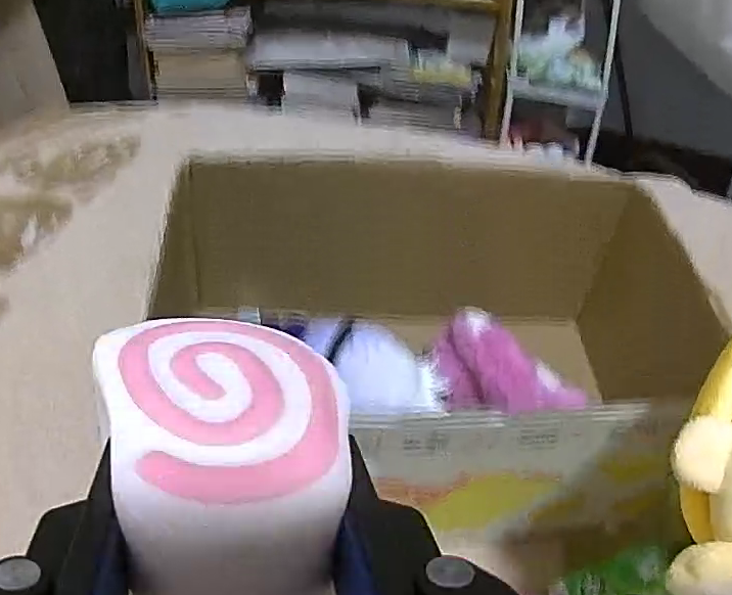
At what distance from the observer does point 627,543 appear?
0.289 meters

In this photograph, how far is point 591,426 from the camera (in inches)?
8.31

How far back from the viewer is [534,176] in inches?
12.19

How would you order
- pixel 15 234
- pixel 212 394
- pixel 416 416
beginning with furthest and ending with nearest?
pixel 15 234 > pixel 416 416 > pixel 212 394

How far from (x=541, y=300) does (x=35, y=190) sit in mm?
401

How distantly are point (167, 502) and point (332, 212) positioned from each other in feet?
0.778

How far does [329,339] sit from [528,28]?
39.86 inches

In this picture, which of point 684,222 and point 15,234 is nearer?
point 15,234

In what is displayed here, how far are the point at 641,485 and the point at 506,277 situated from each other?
0.141 meters

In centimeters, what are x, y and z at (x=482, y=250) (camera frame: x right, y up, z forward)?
(6.4, 2.5, 34.0)

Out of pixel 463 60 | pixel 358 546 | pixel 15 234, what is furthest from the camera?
pixel 463 60

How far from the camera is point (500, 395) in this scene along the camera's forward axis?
27.9cm

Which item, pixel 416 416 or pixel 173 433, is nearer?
pixel 173 433

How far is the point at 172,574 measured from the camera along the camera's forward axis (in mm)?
86

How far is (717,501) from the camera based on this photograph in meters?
0.145

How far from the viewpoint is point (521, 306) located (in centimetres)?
37.5

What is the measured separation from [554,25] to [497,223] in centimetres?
94.1

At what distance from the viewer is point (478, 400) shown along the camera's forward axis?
11.44 inches

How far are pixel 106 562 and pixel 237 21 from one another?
1.123 m

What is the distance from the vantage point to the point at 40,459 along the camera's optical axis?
0.910 feet

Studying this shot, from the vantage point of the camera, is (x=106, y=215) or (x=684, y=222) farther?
(x=684, y=222)

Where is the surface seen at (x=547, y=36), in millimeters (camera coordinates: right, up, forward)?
(358, 476, 1079)

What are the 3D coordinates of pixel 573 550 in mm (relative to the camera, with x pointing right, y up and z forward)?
(108, -123, 285)
